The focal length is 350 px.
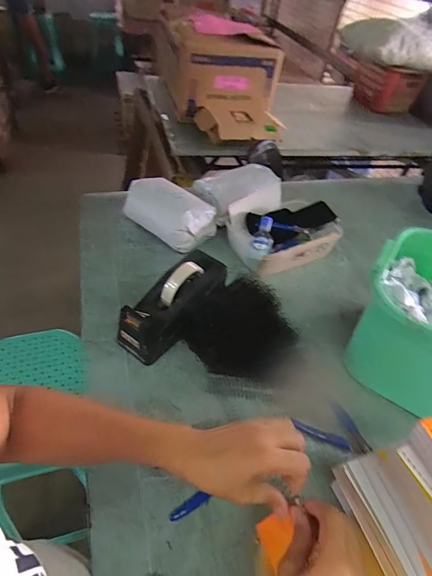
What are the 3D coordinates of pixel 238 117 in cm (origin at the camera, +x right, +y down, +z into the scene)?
(9.8, -73.1, 151.5)

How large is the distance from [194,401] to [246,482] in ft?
0.82

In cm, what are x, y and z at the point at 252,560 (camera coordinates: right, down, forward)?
(4.2, 31.7, 41.1)

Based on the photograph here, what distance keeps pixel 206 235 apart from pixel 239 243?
3.06 inches

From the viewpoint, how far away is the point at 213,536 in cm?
41.9

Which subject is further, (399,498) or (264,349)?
(264,349)

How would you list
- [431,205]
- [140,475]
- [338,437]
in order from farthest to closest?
[431,205]
[338,437]
[140,475]

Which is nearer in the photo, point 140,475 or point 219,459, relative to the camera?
point 219,459

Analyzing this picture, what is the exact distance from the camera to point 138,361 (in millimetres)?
580

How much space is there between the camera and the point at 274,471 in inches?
12.14

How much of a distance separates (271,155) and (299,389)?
130.5 cm

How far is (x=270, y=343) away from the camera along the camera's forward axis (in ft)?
1.99

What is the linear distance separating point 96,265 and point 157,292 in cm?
23.2

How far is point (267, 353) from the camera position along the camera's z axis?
23.44 inches

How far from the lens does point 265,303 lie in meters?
0.64

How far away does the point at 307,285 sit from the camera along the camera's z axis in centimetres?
74.9

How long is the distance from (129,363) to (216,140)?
1208 mm

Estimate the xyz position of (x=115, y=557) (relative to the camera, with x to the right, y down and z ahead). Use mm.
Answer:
(-114, 305, 401)

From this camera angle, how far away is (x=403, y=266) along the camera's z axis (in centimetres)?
59.4

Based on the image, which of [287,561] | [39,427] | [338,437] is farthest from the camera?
[338,437]

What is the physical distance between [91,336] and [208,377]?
0.706 ft

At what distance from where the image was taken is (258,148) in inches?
58.24

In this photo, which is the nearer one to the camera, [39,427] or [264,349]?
[39,427]
